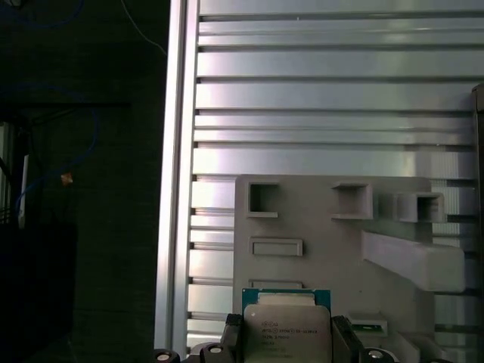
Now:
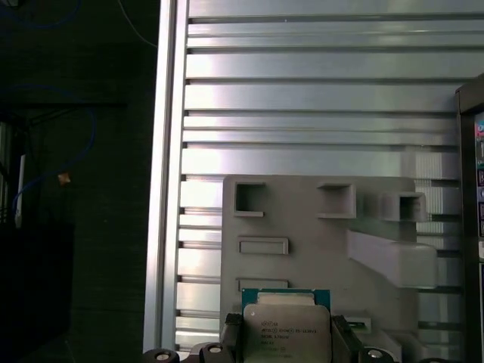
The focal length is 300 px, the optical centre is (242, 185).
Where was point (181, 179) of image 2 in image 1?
[192, 179]
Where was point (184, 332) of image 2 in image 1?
[195, 335]
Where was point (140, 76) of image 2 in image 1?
[143, 76]
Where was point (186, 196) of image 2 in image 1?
[197, 196]
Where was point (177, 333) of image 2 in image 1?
[188, 335]
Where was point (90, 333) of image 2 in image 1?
[93, 334]
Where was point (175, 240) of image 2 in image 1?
[186, 241]
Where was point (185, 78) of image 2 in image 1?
[196, 76]
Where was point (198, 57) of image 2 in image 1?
[209, 55]
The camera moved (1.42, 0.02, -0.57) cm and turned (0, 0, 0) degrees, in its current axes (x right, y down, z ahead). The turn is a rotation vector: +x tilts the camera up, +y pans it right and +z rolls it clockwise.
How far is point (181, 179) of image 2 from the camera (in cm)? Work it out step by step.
Same point in image 1: (192, 179)
Lens distortion: small
Without the rotation = (192, 179) rotated by (0, 0, 0) degrees = (192, 179)
Shift in x = 192 - 181 = 11 px
Pixels from centre = 192 - 242 = -50 px
Depth = (focal length · move right - pixels from centre · move ahead) / shift = (300 · 1.42 - (-50) · (-0.57)) / 11 = (426 - 28.5) / 11 = 397.5 / 11 = 36.1 cm
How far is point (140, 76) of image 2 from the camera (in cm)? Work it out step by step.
Same point in image 1: (143, 76)
Lens distortion: small
Without the rotation = (143, 76) rotated by (0, 0, 0) degrees = (143, 76)
Shift in x = 143 - 140 = 3 px, too small to triangulate
Depth ≈ 120.5 cm
